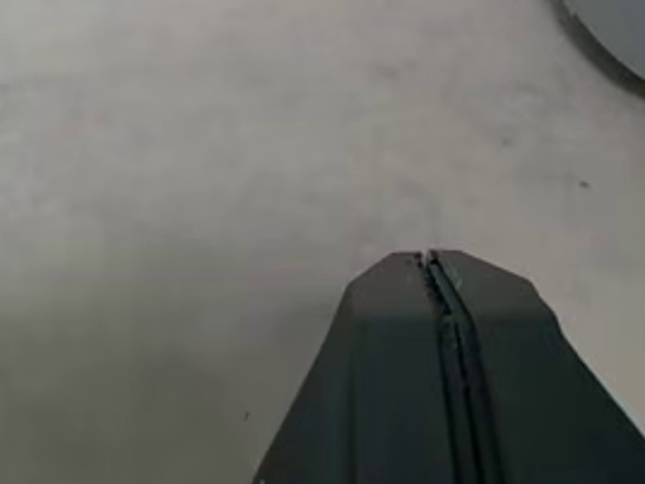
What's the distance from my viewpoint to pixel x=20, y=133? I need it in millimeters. ~139mm
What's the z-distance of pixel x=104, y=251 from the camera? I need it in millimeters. ~127mm
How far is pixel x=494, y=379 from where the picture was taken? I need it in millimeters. ~70mm
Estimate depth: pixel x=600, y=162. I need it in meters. ~0.145m
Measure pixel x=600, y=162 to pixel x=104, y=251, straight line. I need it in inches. ~3.0in
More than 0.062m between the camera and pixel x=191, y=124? Yep
